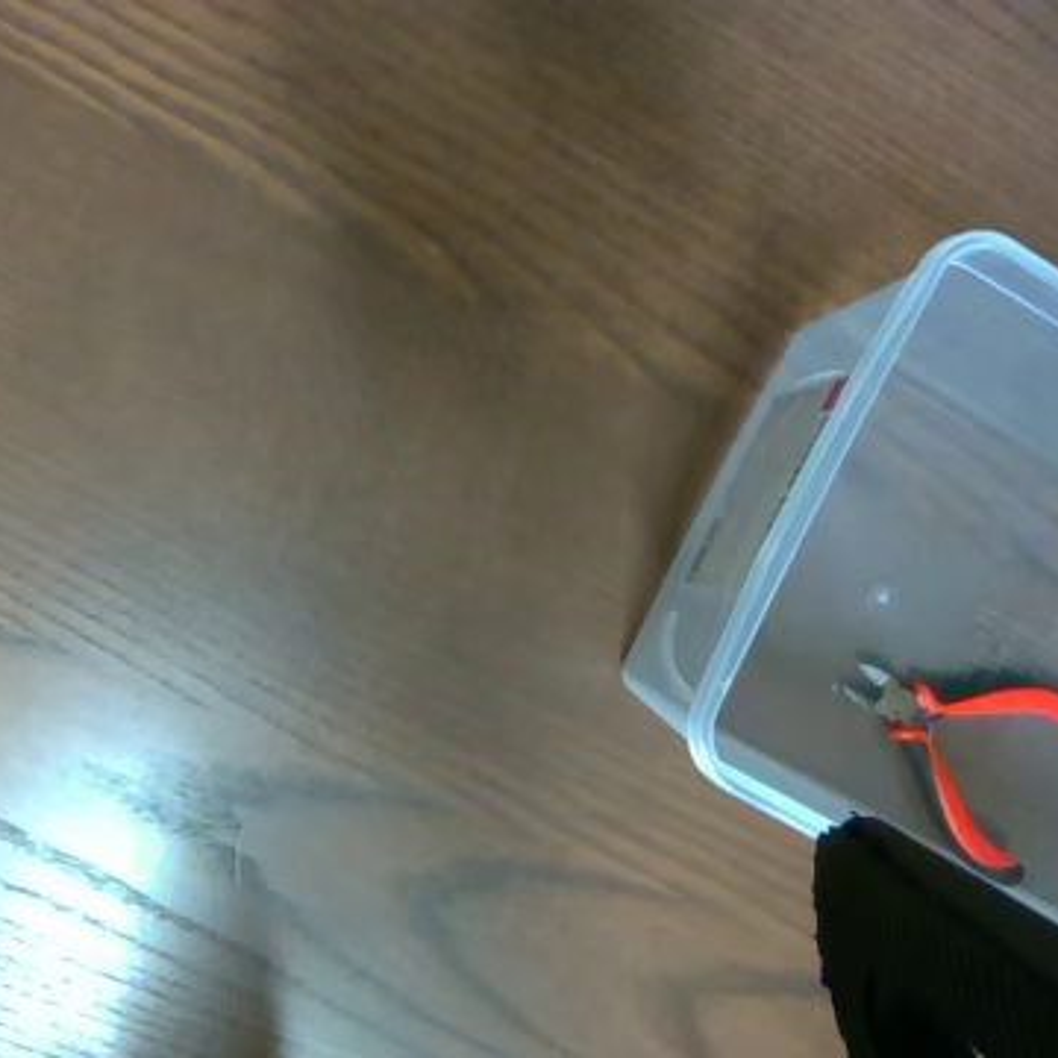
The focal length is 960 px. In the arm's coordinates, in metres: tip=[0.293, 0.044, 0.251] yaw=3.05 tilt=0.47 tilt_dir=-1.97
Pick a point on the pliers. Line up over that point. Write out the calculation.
Pliers: at (900, 700)
Spot straight below the gripper: (304, 616)
Error right in the image ~ 0.240 m
Error up in the image ~ -0.035 m
Image right, in the arm's axes = (cos(yaw), sin(yaw)) = (cos(3.05), sin(3.05)) = (-0.996, 0.091)
Image up, in the arm's axes = (-sin(yaw), cos(yaw)) = (-0.091, -0.996)
Move = error right * image right + error up * image up = 0.240 * (-0.996, 0.091) + (-0.035) * (-0.091, -0.996) = (-0.236, 0.057) m
Goal = tip + move = (0.293, 0.044) + (-0.236, 0.057) = (0.057, 0.101) m
Length of the move = sqrt((-0.236)**2 + 0.057**2) = 0.243 m
Already lined up (within 0.02 m)? 0.243 >= 0.02, so no
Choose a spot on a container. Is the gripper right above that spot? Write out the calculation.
Container: at (1012, 498)
Spot straight below the gripper: (304, 616)
Error right in the image ~ 0.288 m
Error up in the image ~ 0.048 m
Image right, in the arm's axes = (cos(yaw), sin(yaw)) = (cos(3.05), sin(3.05)) = (-0.996, 0.091)
Image up, in the arm's axes = (-sin(yaw), cos(yaw)) = (-0.091, -0.996)
Move = error right * image right + error up * image up = 0.288 * (-0.996, 0.091) + 0.048 * (-0.091, -0.996) = (-0.291, -0.022) m
Goal = tip + move = (0.293, 0.044) + (-0.291, -0.022) = (0.002, 0.022) m
Length of the move = sqrt((-0.291)**2 + (-0.022)**2) = 0.292 m
Lined up (within 0.02 m)? 0.292 >= 0.02, so no
